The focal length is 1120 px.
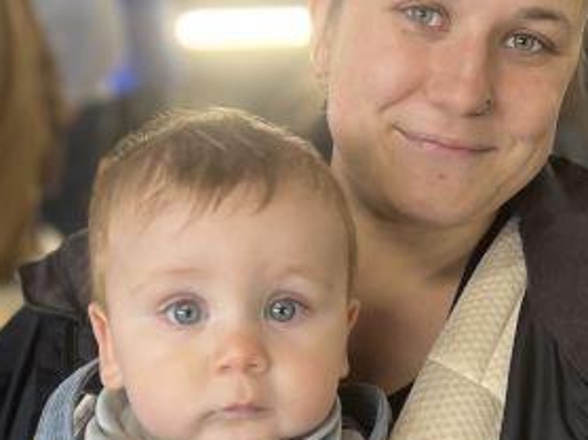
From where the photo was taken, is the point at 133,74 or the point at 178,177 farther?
the point at 133,74

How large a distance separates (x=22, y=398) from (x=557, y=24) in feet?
2.36

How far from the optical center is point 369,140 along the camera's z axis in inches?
47.9

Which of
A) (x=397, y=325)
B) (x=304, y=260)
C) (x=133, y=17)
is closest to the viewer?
(x=304, y=260)

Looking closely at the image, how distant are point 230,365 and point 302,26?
533cm

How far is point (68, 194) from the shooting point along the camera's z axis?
198 inches

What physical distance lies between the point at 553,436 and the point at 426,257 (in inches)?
12.4

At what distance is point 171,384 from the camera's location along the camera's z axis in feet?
3.29

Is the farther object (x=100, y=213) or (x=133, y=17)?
(x=133, y=17)

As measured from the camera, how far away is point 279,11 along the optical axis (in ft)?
20.0

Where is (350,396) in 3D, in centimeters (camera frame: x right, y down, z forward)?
(6, 18, 115)

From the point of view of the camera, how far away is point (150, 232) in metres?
1.03

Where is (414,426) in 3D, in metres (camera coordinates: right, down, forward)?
(0.11, 0.19, 1.05)

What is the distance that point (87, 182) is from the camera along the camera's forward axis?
16.5 feet

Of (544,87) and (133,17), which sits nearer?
(544,87)

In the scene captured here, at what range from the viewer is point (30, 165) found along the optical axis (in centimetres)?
259

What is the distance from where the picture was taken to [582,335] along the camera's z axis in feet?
3.51

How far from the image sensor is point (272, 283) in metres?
1.02

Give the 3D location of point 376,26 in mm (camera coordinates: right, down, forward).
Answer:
(88, -206, 1190)

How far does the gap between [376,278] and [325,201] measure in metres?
0.27

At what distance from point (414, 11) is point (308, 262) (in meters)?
0.32

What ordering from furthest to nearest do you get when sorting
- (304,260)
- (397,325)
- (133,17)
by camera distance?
(133,17), (397,325), (304,260)

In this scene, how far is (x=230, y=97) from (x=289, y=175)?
17.5 feet
